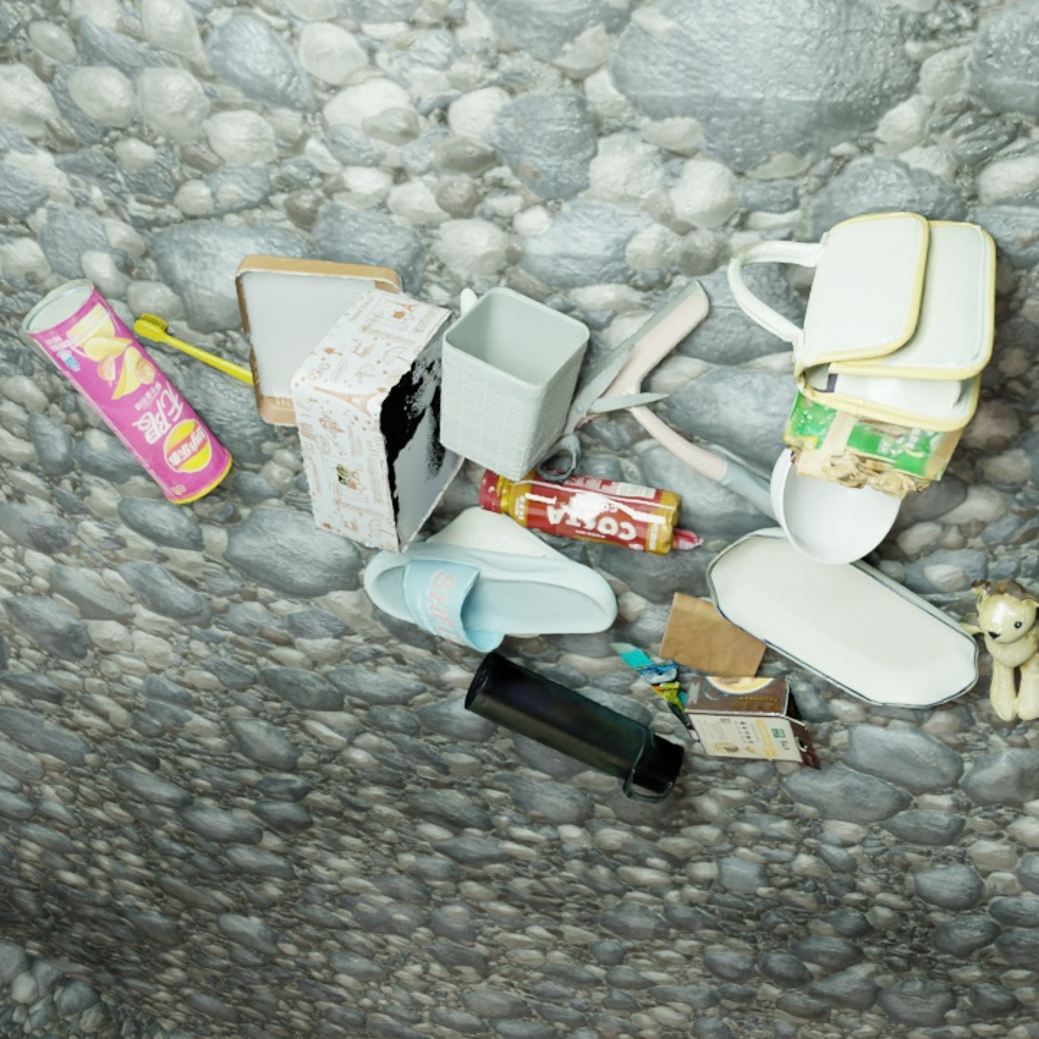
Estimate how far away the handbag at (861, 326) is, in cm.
87.4
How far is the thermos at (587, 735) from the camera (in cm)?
143.1
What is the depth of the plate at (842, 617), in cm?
120.9
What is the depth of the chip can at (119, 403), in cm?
118.5
